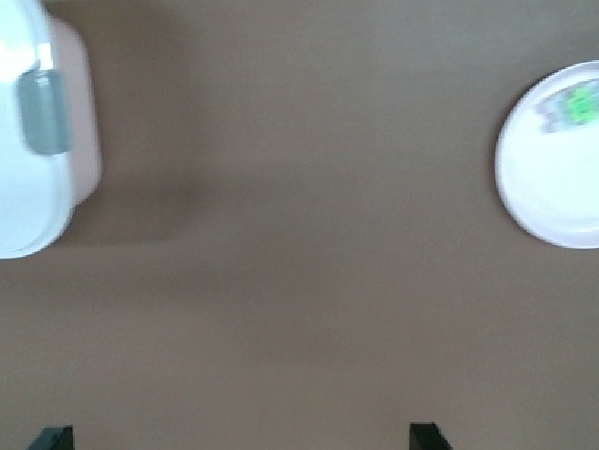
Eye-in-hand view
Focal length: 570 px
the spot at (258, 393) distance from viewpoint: 65.8 centimeters
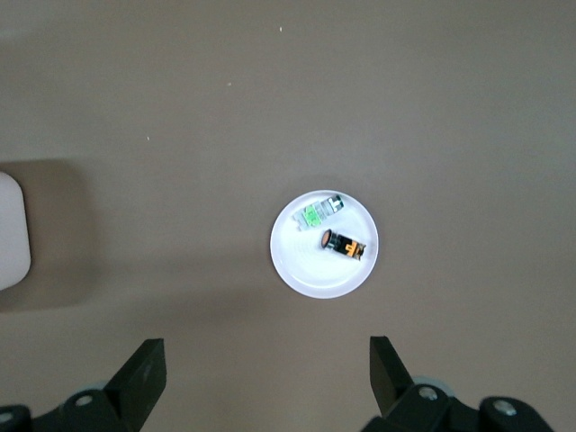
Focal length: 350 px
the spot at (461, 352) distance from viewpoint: 62.2 centimeters
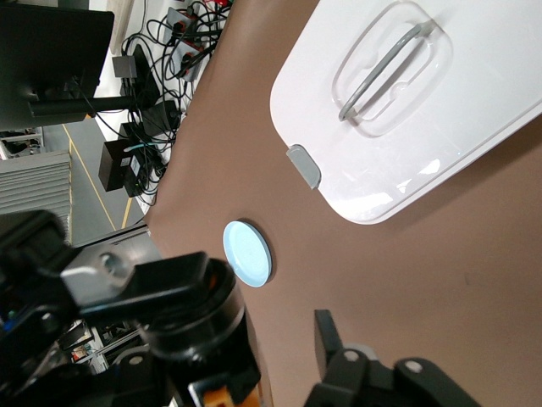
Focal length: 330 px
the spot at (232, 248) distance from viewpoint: 91.6 centimeters
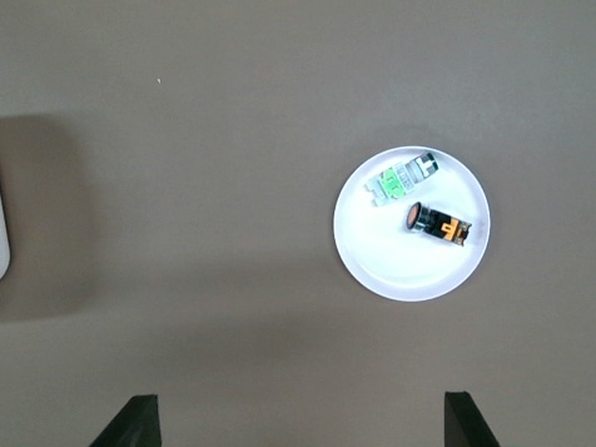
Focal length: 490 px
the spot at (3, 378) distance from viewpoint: 66.1 centimeters
